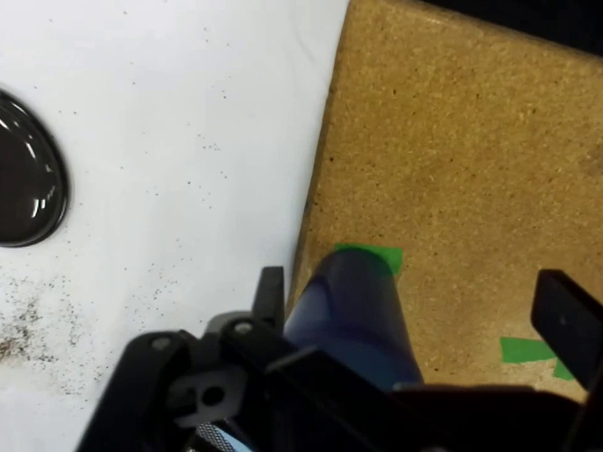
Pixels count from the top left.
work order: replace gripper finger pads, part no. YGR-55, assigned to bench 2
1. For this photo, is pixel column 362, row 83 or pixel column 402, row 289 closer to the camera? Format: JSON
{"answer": "pixel column 362, row 83"}
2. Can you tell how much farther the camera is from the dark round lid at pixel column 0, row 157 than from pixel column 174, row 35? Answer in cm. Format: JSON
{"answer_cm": 5.1}
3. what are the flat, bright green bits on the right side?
pieces of green tape
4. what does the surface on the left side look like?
white with dark specks
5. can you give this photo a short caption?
robot gripper over a work table
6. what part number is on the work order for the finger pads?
the part number for the finger pads is YGR-55.
